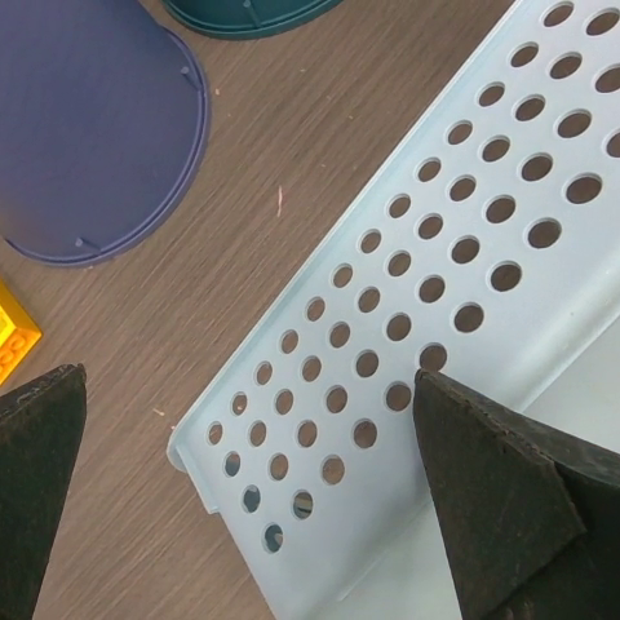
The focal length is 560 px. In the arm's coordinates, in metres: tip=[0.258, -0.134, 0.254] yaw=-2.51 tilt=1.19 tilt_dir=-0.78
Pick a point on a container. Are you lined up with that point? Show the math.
Container: pixel (23, 106)
Where the gripper would land if it went straight down: (290, 397)
Error right in the picture ≈ -0.176 m
Error up in the picture ≈ 0.188 m
Picture right, in the arm's axes = (cos(yaw), sin(yaw)) = (cos(-2.51), sin(-2.51)) = (-0.807, -0.590)
Picture up, in the arm's axes = (-sin(yaw), cos(yaw)) = (0.590, -0.807)
Move = error right × picture right + error up × picture up = -0.176 × (-0.807, -0.590) + 0.188 × (0.590, -0.807) = (0.253, -0.048) m
Goal = tip + move = (0.258, -0.134) + (0.253, -0.048) = (0.511, -0.182) m
Distance to move = √(0.253² + (-0.048)²) = 0.258 m
Lined up (within 0.02 m)? 0.258 ≥ 0.02, so no
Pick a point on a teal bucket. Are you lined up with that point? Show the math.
Teal bucket: pixel (237, 26)
Where the gripper would land if it went straight down: (290, 397)
Error right in the picture ≈ -0.096 m
Error up in the picture ≈ 0.336 m
Picture right, in the arm's axes = (cos(yaw), sin(yaw)) = (cos(-2.51), sin(-2.51)) = (-0.807, -0.590)
Picture up, in the arm's axes = (-sin(yaw), cos(yaw)) = (0.590, -0.807)
Move = error right × picture right + error up × picture up = -0.096 × (-0.807, -0.590) + 0.336 × (0.590, -0.807) = (0.276, -0.215) m
Goal = tip + move = (0.258, -0.134) + (0.276, -0.215) = (0.534, -0.349) m
Distance to move = √(0.276² + (-0.215)²) = 0.350 m
Lined up (within 0.02 m)? 0.350 ≥ 0.02, so no
